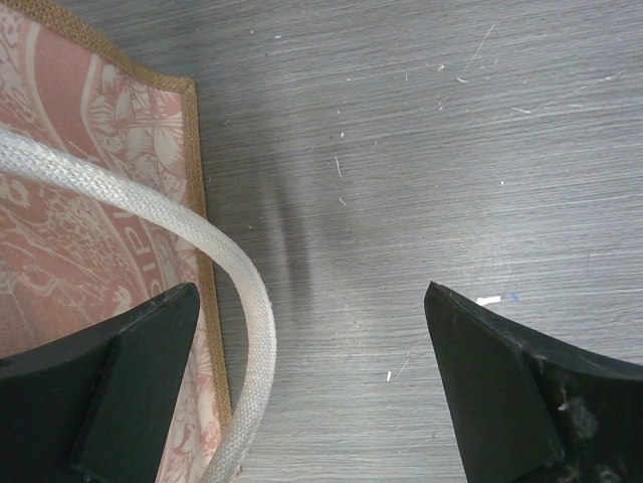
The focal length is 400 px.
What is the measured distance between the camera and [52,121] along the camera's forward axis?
18.6cm

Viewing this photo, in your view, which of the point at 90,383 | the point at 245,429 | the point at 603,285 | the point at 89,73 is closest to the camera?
the point at 90,383

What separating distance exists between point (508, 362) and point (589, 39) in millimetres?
293

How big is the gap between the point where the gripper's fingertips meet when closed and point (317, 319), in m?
0.177

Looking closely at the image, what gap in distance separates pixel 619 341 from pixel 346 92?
276 mm

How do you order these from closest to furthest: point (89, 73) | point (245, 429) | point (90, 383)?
point (90, 383)
point (245, 429)
point (89, 73)

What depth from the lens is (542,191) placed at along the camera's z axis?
0.943 ft

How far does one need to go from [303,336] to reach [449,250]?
5.30 inches

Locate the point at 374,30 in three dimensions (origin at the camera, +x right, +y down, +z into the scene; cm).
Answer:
(4.4, -16.1, 29.3)

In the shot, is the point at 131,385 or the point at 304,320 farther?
the point at 304,320

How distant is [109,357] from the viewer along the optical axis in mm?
88

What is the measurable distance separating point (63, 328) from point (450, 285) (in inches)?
10.15

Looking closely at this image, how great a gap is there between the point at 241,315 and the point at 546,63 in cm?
29.9

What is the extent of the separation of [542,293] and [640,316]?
7.0 cm

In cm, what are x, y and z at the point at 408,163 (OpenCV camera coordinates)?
(7.0, -6.3, 29.9)

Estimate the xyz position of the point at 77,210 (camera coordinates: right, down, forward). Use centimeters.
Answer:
(-10.1, -1.5, 16.7)

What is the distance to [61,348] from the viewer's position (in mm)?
85

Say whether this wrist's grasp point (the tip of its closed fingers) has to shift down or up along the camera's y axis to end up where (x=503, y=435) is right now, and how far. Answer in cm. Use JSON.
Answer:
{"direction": "down", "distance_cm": 2.5}

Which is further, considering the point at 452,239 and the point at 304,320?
the point at 304,320

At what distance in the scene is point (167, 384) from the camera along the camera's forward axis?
12.0 cm

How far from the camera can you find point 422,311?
309 mm

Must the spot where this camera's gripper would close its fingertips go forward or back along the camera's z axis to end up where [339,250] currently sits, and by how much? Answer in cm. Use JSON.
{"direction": "forward", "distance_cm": 16.4}

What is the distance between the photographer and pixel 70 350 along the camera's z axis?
8.3 cm

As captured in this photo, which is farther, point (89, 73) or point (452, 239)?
point (452, 239)

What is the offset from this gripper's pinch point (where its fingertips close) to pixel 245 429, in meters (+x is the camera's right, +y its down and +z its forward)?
(-0.033, 0.072, 0.044)

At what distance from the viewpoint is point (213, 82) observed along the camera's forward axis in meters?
0.315

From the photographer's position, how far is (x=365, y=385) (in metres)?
0.321
